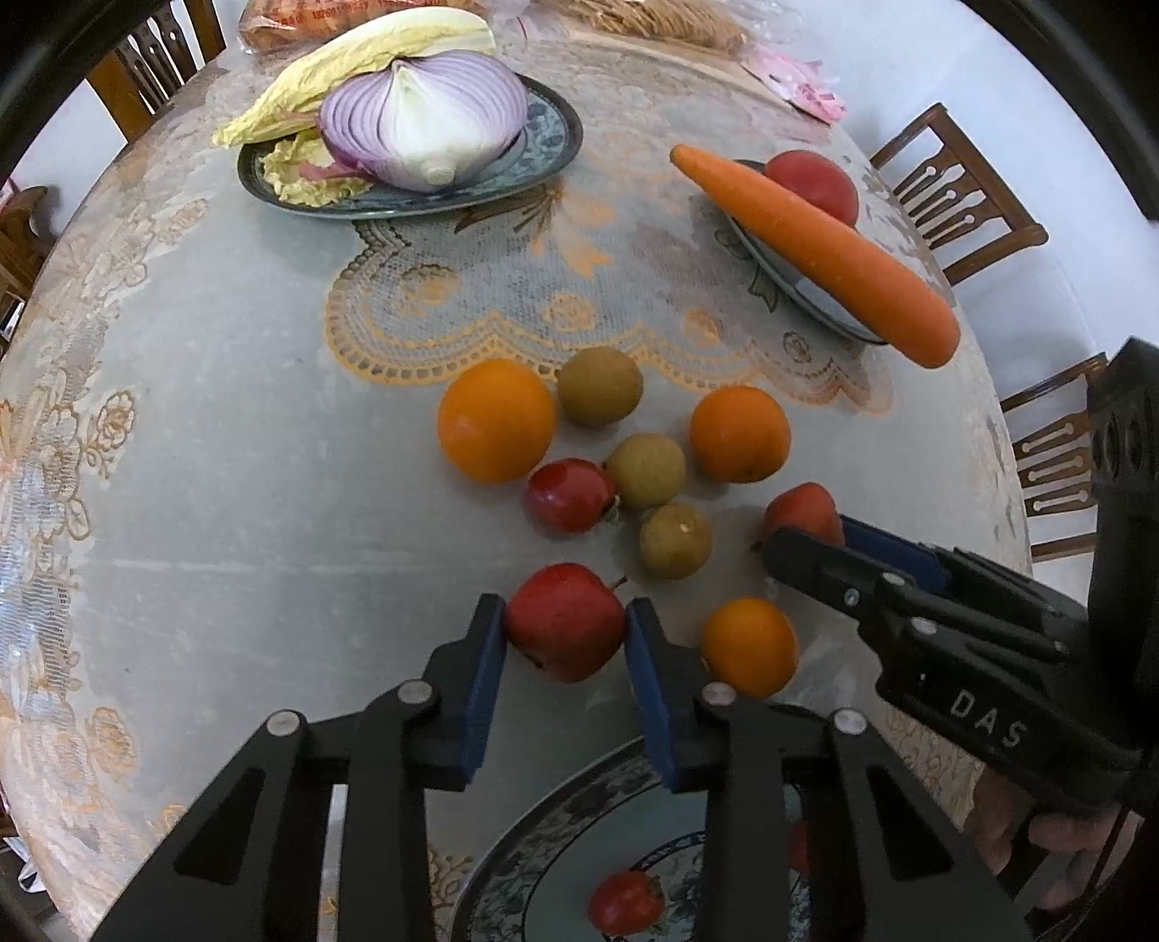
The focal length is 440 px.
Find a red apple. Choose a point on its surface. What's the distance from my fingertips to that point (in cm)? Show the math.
Where the fingertips would meet: at (559, 610), depth ≈ 13.1 cm
Red apple: at (565, 619), depth ≈ 10.5 cm
Ahead = object depth - fingertip depth = 10.5 - 13.1 = -2.6 cm
Right of the fingertips ≈ 0.1 cm
Down from the fingertips ≈ -0.4 cm
Total distance = sqrt(ahead^2 + right^2 + down^2) = sqrt((-2.6)^2 + 0.1^2 + (-0.4)^2) = 2.6 cm
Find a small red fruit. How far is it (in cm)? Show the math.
Location: (569, 495)
Edge pixels: (539, 468), (600, 518)
Span in pixels = sqrt((600 - 539)^2 + (518 - 468)^2) = 79 px
Actual span ≈ 2.3 cm
Depth = focal length * actual span / span in pixels = 440 * 2.3 / 79 = 12.8 cm
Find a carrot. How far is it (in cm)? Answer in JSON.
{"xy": [826, 250], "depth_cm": 15.8}
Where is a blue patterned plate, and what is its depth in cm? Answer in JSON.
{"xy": [549, 142], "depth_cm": 17.5}
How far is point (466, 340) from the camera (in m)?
0.150
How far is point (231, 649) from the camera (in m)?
0.106
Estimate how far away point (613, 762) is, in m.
0.109
